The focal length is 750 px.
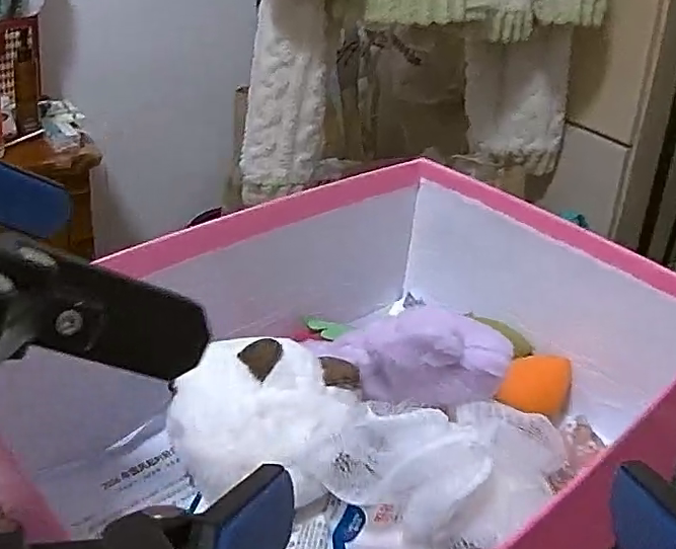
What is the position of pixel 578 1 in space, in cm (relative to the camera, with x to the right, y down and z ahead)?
(35.3, -42.1, 105.8)

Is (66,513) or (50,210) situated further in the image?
(66,513)

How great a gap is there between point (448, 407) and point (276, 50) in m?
0.825

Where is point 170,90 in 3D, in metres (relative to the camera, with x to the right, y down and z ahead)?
(-0.362, -0.389, 1.555)

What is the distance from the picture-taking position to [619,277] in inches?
13.88

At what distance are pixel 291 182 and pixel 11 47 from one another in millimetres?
543

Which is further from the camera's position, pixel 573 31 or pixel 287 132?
pixel 573 31

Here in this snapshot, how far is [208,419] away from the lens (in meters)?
0.287

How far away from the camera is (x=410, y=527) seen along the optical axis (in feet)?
0.911

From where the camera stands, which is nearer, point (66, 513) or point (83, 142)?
point (66, 513)

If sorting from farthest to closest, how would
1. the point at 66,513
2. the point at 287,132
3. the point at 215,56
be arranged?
the point at 215,56
the point at 287,132
the point at 66,513

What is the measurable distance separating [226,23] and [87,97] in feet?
1.096

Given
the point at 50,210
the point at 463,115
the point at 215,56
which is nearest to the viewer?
the point at 50,210

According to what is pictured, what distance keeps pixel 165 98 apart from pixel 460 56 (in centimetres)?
62.1

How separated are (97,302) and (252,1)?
1.548 meters

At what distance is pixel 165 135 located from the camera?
62.69 inches

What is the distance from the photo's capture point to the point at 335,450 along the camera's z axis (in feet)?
0.961

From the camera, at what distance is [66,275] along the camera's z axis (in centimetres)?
12.9

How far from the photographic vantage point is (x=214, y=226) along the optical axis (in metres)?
0.343

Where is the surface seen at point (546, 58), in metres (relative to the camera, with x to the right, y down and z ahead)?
(0.347, -0.373, 1.221)

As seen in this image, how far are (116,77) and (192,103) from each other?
0.190m

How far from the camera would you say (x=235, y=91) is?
1.567 meters

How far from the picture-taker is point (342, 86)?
5.194 ft
